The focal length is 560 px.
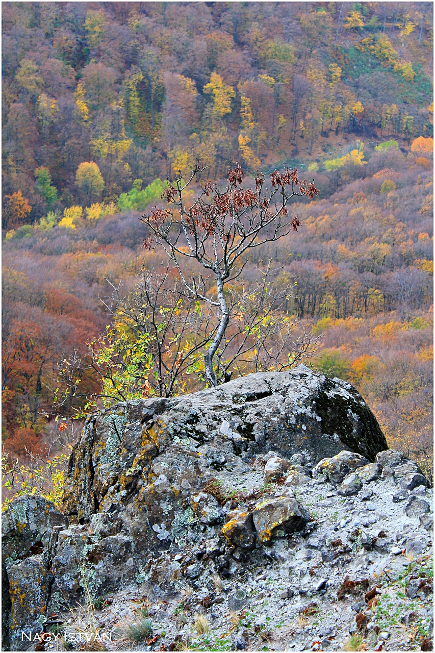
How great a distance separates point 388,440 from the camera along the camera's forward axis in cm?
4400

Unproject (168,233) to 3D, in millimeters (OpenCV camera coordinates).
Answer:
(-638, -1194, 7285)

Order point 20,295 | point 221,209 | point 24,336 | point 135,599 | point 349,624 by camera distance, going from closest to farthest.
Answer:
1. point 349,624
2. point 135,599
3. point 221,209
4. point 24,336
5. point 20,295

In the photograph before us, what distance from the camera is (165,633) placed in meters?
3.58

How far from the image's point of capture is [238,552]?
153 inches

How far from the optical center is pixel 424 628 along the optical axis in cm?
304

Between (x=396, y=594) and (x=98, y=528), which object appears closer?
(x=396, y=594)

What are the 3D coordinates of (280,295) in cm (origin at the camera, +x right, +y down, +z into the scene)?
(121, -60, 1093)

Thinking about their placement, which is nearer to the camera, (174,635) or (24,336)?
(174,635)

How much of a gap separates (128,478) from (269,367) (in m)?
5.29

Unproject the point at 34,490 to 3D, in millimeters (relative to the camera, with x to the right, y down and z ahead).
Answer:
(-2840, 2542, 8781)

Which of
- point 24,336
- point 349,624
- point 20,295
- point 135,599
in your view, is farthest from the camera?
point 20,295

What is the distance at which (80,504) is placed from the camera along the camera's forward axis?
496 cm

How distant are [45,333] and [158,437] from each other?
2089 inches

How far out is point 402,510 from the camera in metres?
3.84

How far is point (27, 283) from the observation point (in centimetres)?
6662

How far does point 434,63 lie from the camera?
42.0 meters

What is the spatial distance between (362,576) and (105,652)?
1.68 m

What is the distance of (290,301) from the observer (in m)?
68.8

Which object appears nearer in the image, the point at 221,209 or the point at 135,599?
the point at 135,599

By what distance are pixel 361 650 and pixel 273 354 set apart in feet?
31.9

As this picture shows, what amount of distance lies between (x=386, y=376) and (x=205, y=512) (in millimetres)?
54549

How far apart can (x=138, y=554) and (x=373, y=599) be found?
1.72m
